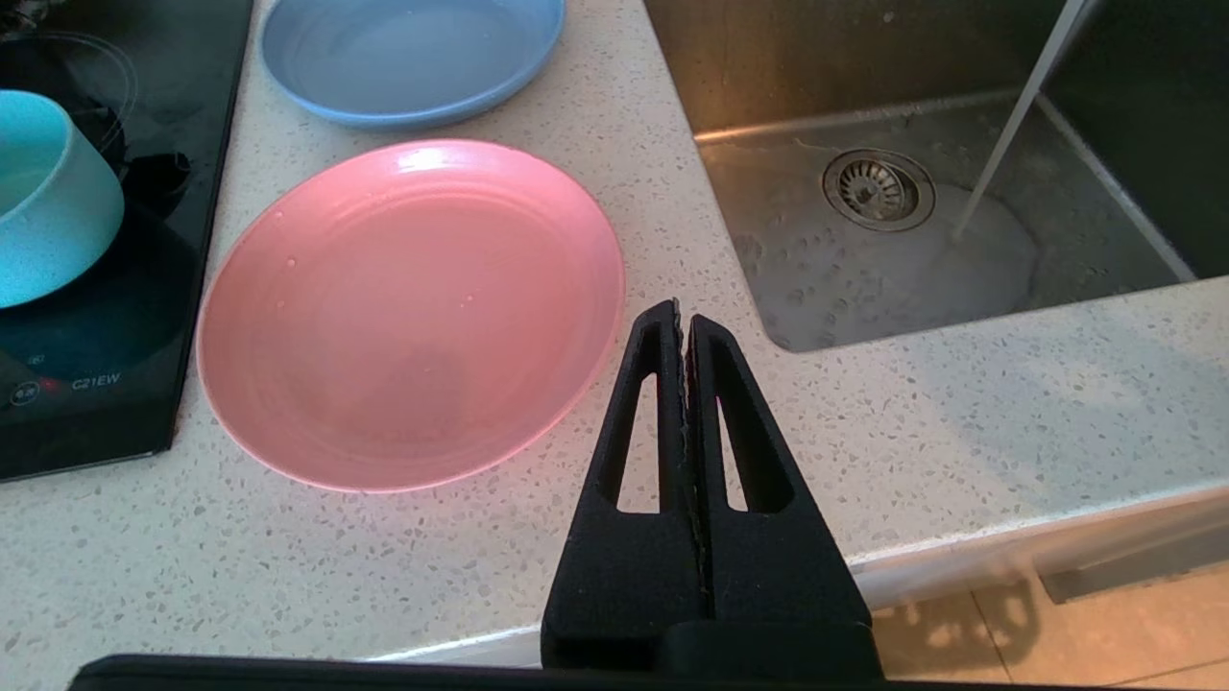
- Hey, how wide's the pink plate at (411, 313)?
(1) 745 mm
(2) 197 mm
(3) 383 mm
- (2) 197 mm
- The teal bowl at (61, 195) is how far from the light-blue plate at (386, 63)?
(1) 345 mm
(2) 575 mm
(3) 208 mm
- (3) 208 mm
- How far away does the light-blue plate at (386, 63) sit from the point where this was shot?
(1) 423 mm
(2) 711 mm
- (1) 423 mm
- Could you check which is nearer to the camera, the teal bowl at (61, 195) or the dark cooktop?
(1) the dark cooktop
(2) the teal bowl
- (2) the teal bowl
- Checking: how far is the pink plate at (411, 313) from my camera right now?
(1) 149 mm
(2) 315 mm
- (2) 315 mm
